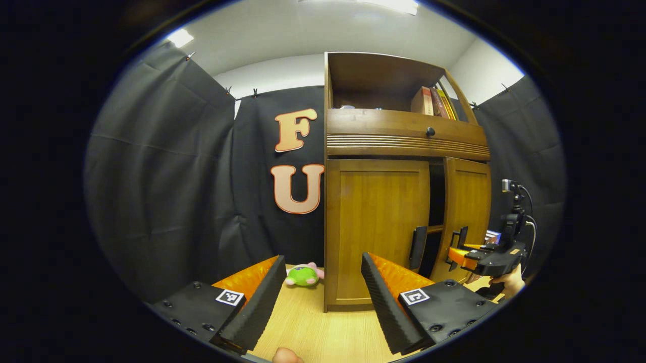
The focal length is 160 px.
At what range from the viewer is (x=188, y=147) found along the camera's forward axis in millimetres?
585

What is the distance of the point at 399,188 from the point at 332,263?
28.7 cm

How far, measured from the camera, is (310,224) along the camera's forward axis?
93.7 cm

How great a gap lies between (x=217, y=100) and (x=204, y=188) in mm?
674

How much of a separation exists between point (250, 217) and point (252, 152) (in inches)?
18.66

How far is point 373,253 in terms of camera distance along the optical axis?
38.3 centimetres

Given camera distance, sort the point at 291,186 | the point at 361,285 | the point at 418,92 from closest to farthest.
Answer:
the point at 361,285, the point at 418,92, the point at 291,186

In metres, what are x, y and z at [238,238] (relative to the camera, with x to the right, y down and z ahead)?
(-0.504, 0.377, 0.829)

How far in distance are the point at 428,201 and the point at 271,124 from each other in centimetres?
102.2

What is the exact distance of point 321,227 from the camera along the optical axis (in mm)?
930

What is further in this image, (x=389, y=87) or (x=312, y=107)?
(x=312, y=107)

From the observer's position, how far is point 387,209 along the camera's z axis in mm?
384

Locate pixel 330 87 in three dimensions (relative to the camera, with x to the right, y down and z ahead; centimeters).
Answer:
(3.9, -48.7, 60.1)

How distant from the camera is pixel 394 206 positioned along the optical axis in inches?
15.05

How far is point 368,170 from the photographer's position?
38.8 cm

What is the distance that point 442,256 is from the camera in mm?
306

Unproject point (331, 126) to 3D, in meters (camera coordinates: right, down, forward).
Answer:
(0.024, -0.170, 0.399)

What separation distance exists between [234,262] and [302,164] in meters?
0.812

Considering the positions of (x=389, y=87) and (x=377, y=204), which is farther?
(x=389, y=87)

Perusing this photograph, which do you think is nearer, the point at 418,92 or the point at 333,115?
the point at 333,115

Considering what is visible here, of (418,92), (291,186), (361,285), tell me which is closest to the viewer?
(361,285)

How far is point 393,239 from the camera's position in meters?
0.379

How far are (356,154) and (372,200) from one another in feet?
0.454
